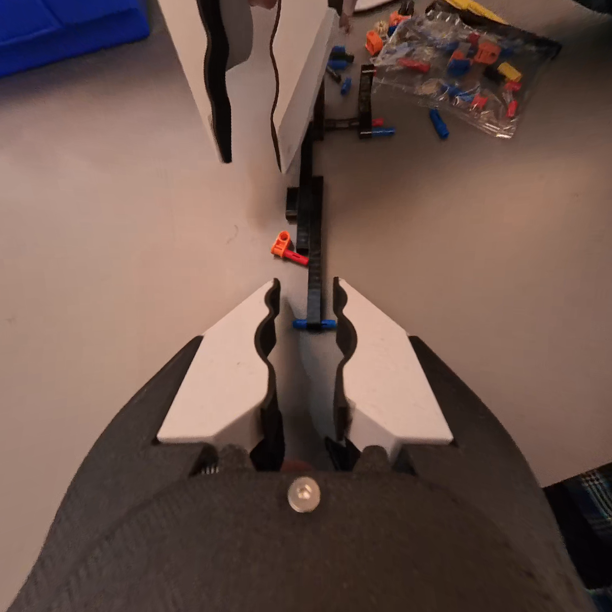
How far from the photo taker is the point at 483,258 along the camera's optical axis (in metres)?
0.156

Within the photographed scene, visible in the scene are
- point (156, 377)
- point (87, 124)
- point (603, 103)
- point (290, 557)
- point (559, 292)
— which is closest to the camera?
point (290, 557)

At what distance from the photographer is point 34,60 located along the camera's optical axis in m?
0.235

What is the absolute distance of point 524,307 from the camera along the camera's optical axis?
14.5 centimetres

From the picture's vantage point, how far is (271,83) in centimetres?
21.4

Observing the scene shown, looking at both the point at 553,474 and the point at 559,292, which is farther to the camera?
the point at 559,292

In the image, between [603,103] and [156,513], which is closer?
[156,513]

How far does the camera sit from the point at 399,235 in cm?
16.5

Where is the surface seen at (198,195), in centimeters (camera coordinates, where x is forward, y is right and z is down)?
(18.8, -7.5, -7.8)

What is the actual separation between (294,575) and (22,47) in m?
0.389

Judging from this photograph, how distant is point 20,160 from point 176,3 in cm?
20.1

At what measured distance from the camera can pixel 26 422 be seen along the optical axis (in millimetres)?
151

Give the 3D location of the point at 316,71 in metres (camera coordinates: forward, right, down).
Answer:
(0.113, 0.005, -0.099)

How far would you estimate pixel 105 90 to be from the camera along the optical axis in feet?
0.748

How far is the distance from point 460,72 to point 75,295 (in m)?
0.304

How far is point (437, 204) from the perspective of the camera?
0.169 meters

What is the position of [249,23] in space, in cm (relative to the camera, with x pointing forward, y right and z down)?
(14.5, -3.0, -15.2)

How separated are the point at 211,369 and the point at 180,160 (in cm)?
18.5

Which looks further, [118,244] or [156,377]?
[118,244]

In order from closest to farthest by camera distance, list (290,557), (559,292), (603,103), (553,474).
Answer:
(290,557)
(553,474)
(559,292)
(603,103)

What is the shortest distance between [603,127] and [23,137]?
0.428 metres

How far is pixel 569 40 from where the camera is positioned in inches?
7.81

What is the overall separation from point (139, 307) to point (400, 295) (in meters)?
0.159
